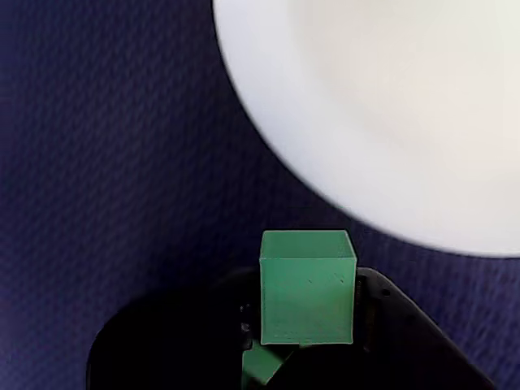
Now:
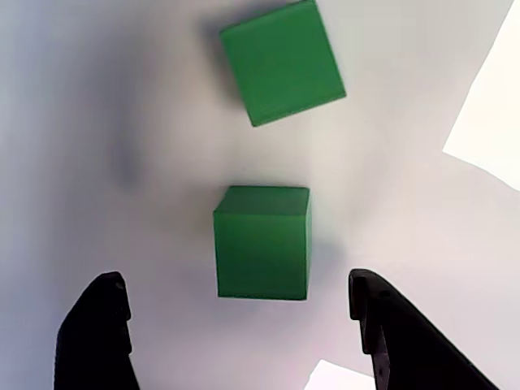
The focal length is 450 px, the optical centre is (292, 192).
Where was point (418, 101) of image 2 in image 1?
out of view
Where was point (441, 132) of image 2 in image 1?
out of view
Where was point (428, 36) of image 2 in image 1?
out of view
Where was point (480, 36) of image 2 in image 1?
out of view
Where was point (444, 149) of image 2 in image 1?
out of view
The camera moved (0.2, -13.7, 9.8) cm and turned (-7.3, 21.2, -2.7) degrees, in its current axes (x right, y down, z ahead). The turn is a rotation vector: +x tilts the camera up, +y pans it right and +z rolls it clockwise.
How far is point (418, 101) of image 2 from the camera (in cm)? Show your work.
In image 1: out of view, so can't triangulate
Estimated depth ~ 11.5 cm
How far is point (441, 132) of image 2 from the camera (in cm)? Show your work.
In image 1: out of view, so can't triangulate
Estimated depth ~ 11.7 cm
